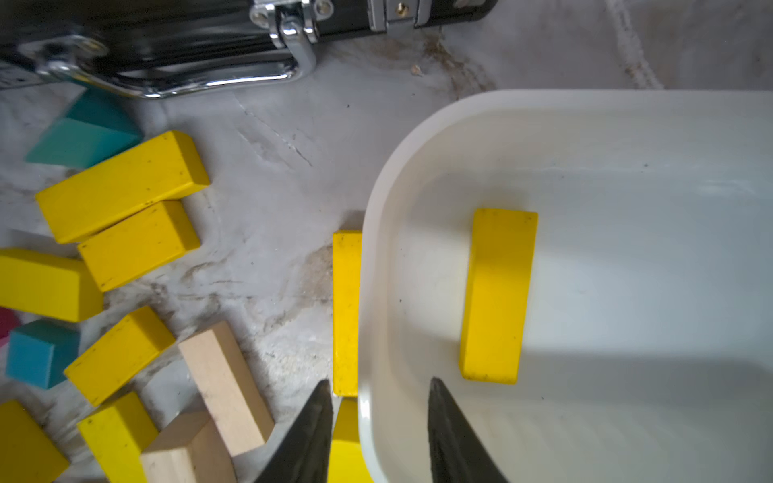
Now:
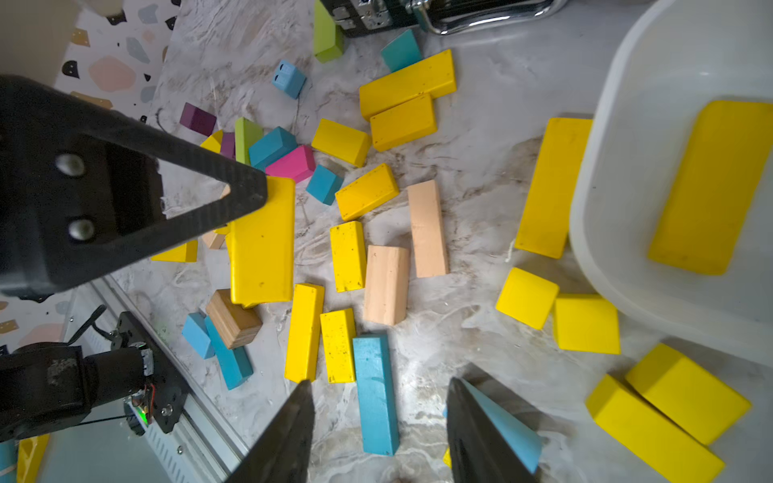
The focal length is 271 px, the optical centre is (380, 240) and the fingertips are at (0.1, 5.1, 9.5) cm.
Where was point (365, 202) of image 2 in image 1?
[121, 377]
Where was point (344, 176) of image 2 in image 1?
[78, 328]
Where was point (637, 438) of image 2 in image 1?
out of view
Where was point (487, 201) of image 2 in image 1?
[294, 331]
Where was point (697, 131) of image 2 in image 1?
[474, 239]
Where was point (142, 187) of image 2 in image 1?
out of view
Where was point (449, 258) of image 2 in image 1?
[268, 410]
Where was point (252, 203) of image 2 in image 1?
out of view
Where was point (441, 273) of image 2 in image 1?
[258, 444]
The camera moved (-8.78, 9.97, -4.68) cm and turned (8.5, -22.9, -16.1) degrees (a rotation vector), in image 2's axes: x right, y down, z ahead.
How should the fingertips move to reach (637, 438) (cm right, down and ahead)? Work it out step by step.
Match in image 1: out of view, so can't triangulate
Depth ≈ 15.1 cm
Right of the camera ≈ 14.4 cm
Down from the camera ≈ 10.3 cm
From the fingertips = (right, down, depth) − fingertips = (14.4, 10.3, 15.1) − (0.1, 5.1, 9.5) = (14.3, 5.2, 5.6) cm
Would the fingertips close on that exact spot? no
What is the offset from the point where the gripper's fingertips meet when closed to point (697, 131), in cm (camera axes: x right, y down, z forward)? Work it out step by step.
Match in image 1: (474, 239)
Lens distortion: small
With the camera's turn undone = (474, 239) rotated by (-8.5, 22.9, 16.1) degrees = (615, 337)
Shift in y = 337 − 131 = 206 px
Pixels from centre = 337 − 240 = 97 px
Depth = (focal length × move down − pixels from centre × move ahead) ÷ shift = (271 × 9.97 − 97 × (-4.68)) ÷ 206 = (2701.87 − (-453.96)) ÷ 206 = 3155.83 ÷ 206 = 15.3 cm
Right of the camera ≈ 17.9 cm
Down from the camera ≈ -5.7 cm
From the fingertips = (right, down, depth) − fingertips = (17.9, -5.7, 15.3) − (0.1, 5.1, 9.5) = (17.8, -10.8, 5.8) cm
Would the fingertips close on that exact spot? no
